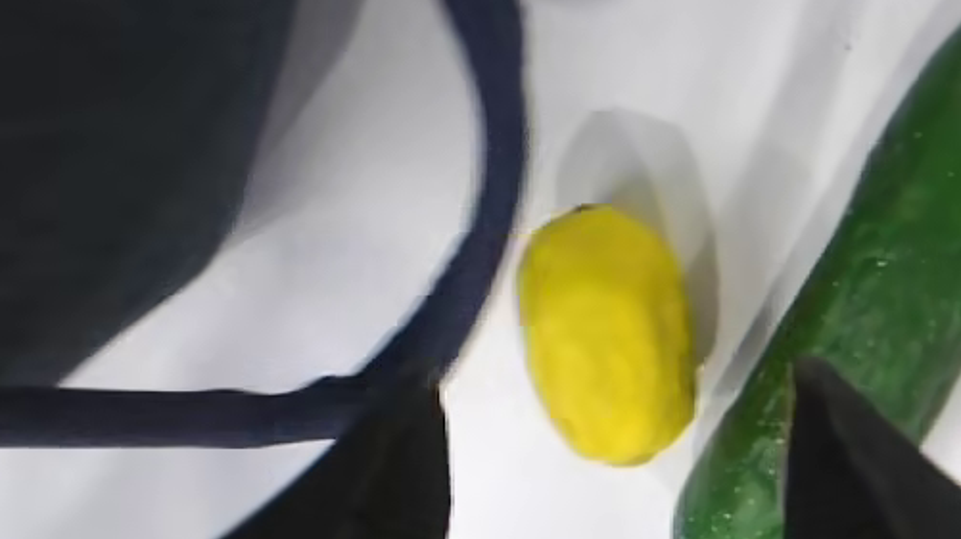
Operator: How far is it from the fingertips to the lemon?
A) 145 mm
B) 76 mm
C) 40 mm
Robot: A
